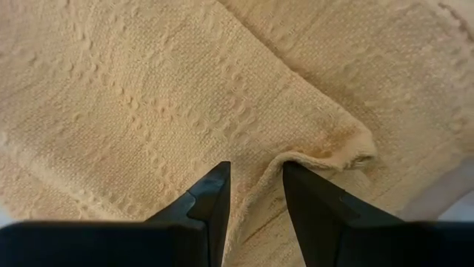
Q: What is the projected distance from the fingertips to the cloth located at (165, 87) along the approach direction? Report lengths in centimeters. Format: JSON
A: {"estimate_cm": 2.1}
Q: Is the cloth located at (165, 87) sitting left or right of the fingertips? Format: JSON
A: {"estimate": "left"}
